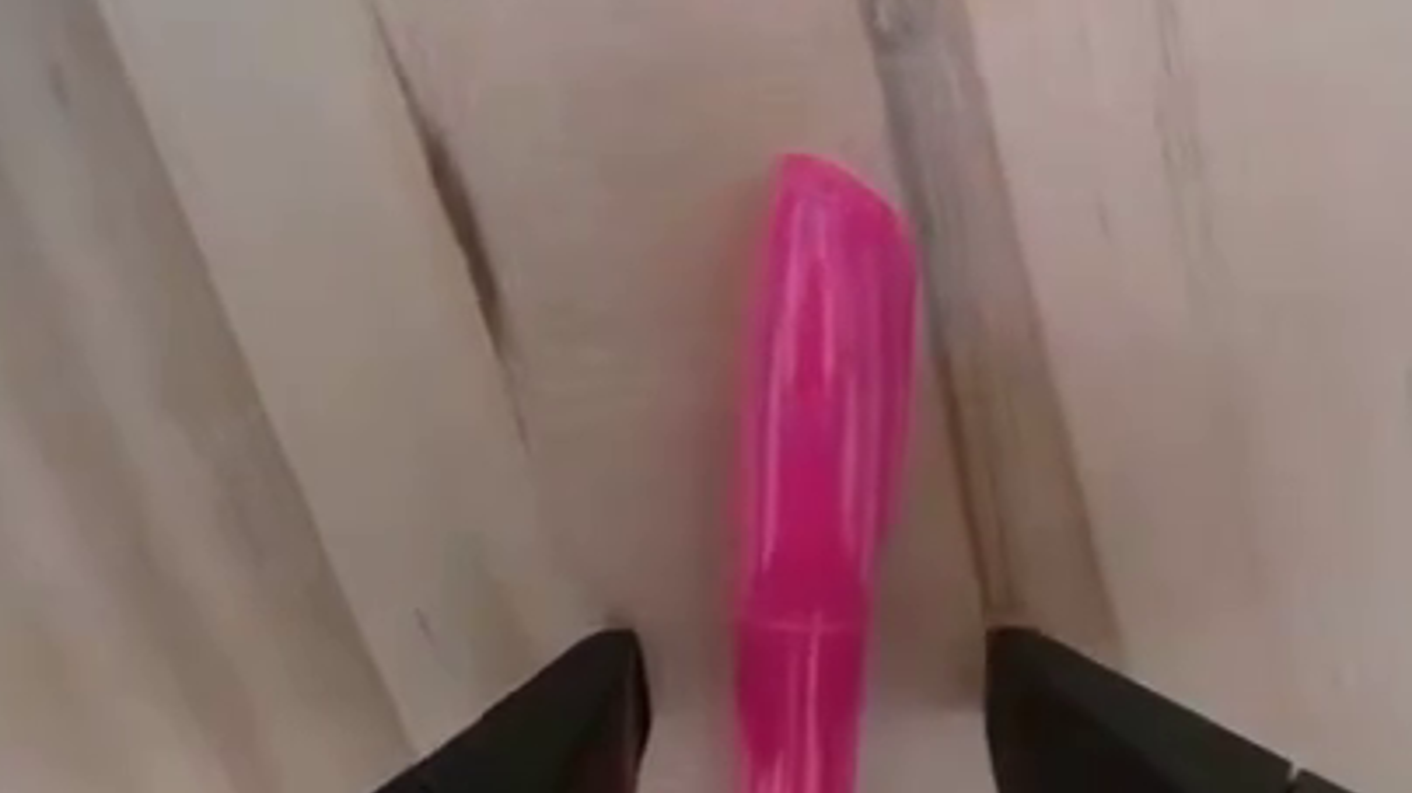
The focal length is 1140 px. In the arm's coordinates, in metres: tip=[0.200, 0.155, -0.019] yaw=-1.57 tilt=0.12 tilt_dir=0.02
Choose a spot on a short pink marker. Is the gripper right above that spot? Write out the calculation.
Short pink marker: pixel (812, 592)
Going straight down, the gripper lands at: (820, 689)
Offset right in the image ≈ -0.001 m
Offset up in the image ≈ 0.011 m
Image right, in the arm's axes = (cos(yaw), sin(yaw)) = (cos(-1.57), sin(-1.57)) = (0.001, -1.000)
Image up, in the arm's axes = (-sin(yaw), cos(yaw)) = (1.000, 0.001)
Move = offset right × image right + offset up × image up = -0.001 × (0.001, -1.000) + 0.011 × (1.000, 0.001) = (0.011, 0.001) m
Target = tip + move = (0.200, 0.155) + (0.011, 0.001) = (0.211, 0.156) m
Length of the move = √(0.011² + 0.001²) = 0.011 m
Lined up (within 0.02 m)? 0.011 < 0.02, so yes
